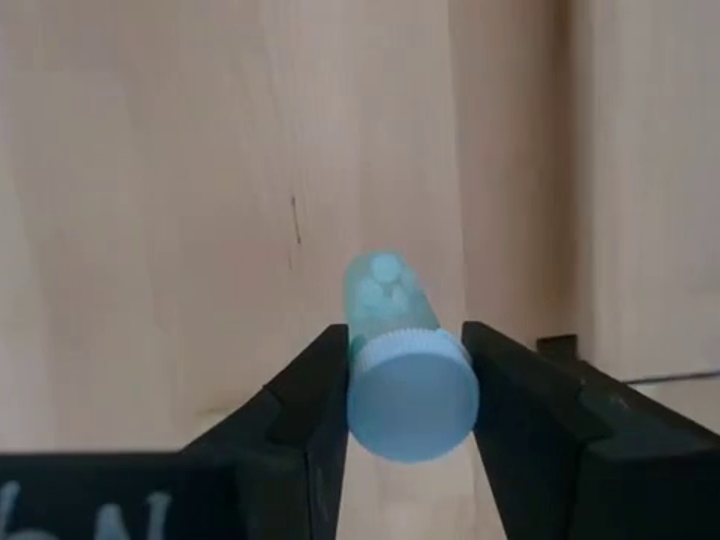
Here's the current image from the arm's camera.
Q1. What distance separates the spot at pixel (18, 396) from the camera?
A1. ~213 mm

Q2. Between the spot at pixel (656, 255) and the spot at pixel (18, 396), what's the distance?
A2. ~271 mm

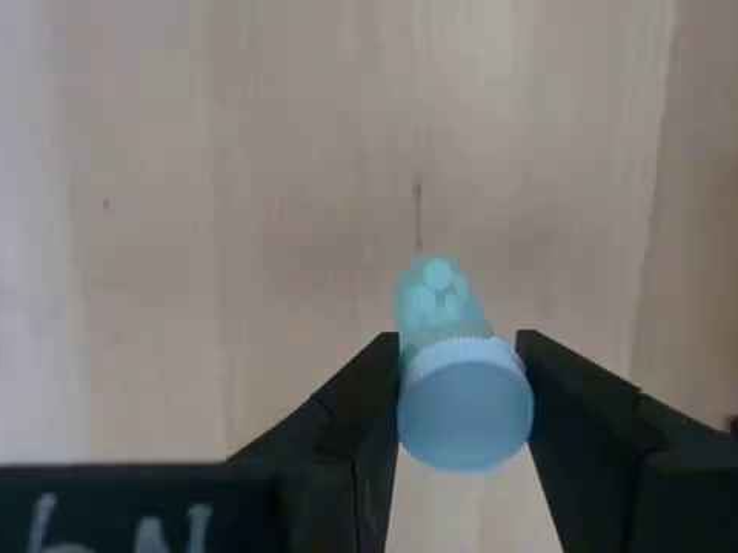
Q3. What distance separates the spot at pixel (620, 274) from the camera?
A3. ~152 mm

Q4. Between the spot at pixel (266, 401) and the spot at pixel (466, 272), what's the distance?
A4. ~82 mm

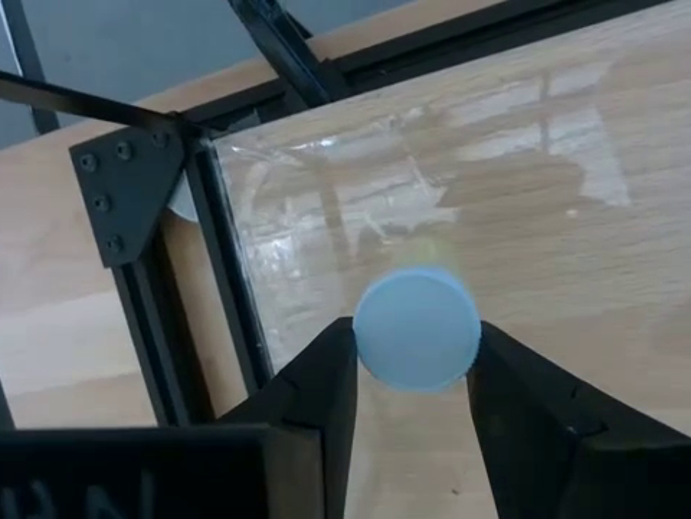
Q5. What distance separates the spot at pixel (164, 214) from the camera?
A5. ~243 mm

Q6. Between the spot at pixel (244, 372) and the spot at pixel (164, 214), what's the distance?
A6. ~91 mm

